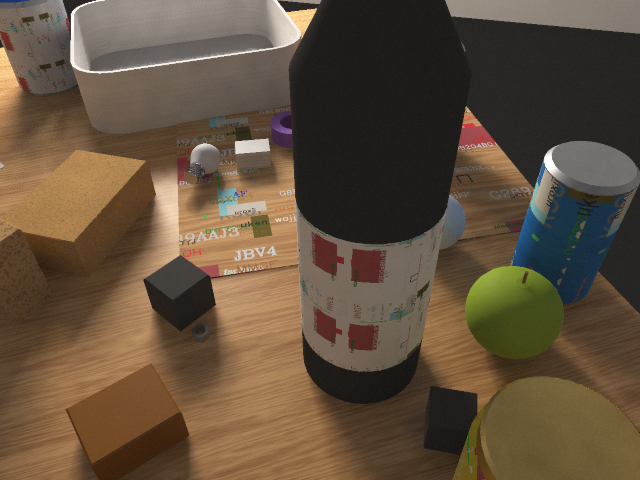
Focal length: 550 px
Out of the block seen at (127, 423) and the cube seen at (180, 292), closest to the camera is the block.
Weighing the surface at (291, 38) against the surface at (118, 393) for camera distance, the nearer is the surface at (118, 393).
Of the surface at (632, 203) and the can seen at (575, 214), nearest the camera position is the can seen at (575, 214).
The distance between the lens and the surface at (500, 466) is 26.0 cm.
In terms of distance to the camera, between the surface at (53, 30) and the surface at (302, 349) the larger belongs to the surface at (53, 30).
The range from the camera to the surface at (75, 270) is 48.2 cm.
The surface at (118, 393) lies at a distance from the can seen at (575, 214) of about 33.9 cm.
